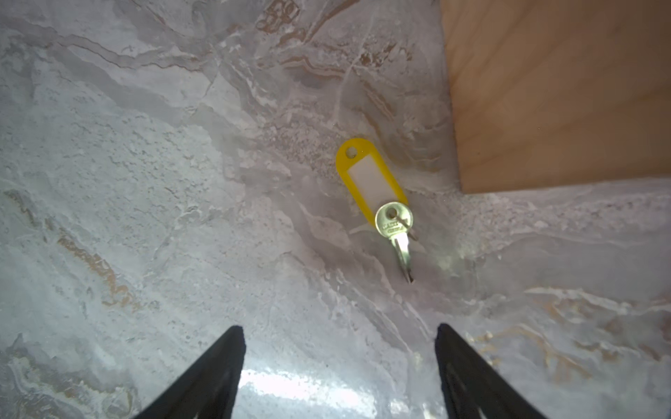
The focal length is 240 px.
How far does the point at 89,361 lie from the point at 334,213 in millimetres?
179

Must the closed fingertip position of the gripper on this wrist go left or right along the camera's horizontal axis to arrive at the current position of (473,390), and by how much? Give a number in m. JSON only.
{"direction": "right", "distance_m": 0.038}

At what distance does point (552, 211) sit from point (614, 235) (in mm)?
27

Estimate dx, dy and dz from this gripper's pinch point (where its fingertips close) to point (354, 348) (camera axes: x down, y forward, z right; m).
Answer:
(0.021, 0.029, 0.010)

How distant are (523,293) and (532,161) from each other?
77 millimetres

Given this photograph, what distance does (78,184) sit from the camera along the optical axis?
150 mm

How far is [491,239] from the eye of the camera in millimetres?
114

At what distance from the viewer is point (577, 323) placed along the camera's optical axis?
10.8cm

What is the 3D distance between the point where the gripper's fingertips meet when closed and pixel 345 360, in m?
0.040

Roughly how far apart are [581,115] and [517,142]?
22mm

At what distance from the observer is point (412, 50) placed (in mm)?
119

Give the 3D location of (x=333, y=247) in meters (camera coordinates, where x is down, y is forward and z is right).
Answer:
(0.022, 0.125, -0.002)

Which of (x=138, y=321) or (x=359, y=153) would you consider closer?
(x=359, y=153)

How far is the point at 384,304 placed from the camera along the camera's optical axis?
12.1cm

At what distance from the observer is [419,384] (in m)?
0.118

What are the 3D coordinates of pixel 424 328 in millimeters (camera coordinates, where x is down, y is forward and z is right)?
(59, 118, 44)

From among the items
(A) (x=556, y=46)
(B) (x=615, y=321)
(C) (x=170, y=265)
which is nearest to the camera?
(A) (x=556, y=46)

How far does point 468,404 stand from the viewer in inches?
2.65

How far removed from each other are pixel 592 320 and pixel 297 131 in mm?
164

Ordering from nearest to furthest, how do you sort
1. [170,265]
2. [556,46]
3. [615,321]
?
[556,46]
[615,321]
[170,265]

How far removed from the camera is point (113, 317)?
0.478 feet

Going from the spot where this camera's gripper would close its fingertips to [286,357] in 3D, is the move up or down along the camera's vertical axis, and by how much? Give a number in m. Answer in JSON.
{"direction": "down", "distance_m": 0.029}

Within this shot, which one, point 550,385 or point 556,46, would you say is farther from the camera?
point 550,385

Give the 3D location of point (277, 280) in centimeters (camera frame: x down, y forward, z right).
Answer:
(3.9, 13.0, -3.3)

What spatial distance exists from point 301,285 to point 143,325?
0.337ft

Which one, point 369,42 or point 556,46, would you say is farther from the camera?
point 369,42

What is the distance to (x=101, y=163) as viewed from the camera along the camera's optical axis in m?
0.147
